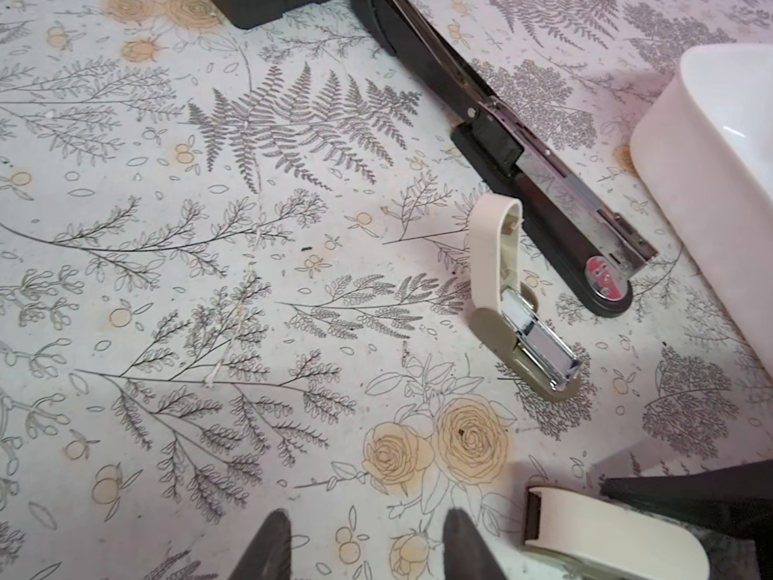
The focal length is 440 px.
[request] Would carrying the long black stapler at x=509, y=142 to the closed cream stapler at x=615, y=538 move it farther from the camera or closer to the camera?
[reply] Closer.
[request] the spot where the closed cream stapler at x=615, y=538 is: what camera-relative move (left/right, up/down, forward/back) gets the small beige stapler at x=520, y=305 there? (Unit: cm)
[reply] 1.9 centimetres right, 8.5 centimetres down, 5.7 centimetres back.
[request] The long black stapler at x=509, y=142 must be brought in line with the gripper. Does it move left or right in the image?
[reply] Left.
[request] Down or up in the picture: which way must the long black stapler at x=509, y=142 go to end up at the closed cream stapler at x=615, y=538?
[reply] Down.
